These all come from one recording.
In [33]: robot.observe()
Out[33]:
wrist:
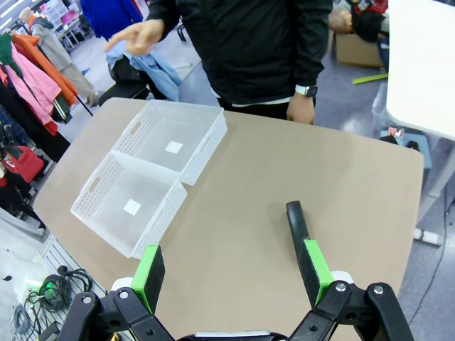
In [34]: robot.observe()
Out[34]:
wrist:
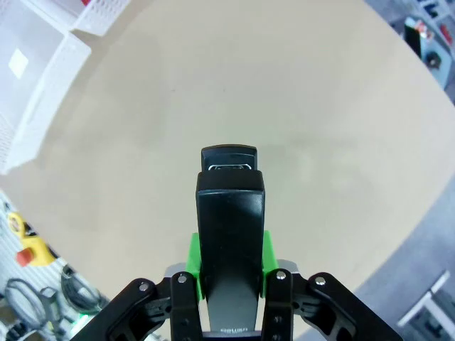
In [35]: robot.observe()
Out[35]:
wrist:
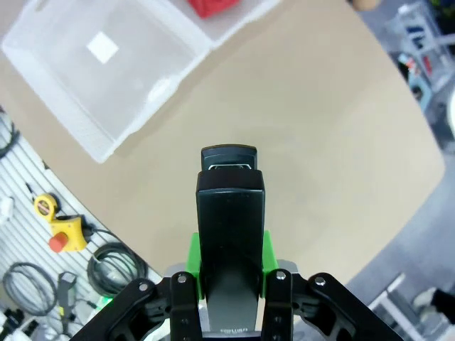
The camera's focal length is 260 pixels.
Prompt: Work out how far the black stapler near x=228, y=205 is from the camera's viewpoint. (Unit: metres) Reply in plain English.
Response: Its depth is about 0.10 meters.

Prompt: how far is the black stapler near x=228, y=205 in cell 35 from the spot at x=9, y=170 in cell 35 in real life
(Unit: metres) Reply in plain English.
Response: About 0.69 meters, straight-line.

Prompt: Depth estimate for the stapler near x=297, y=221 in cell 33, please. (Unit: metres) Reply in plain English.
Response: About 0.45 meters.

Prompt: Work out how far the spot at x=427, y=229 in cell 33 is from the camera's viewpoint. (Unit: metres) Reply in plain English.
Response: About 1.13 meters from the camera.

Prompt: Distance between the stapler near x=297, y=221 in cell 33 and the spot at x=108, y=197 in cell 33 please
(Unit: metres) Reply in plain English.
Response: I get 0.55 meters.

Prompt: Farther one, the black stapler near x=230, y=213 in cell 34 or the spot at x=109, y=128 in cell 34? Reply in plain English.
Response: I think the spot at x=109, y=128 in cell 34.

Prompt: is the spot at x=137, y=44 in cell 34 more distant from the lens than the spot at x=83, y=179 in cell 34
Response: No

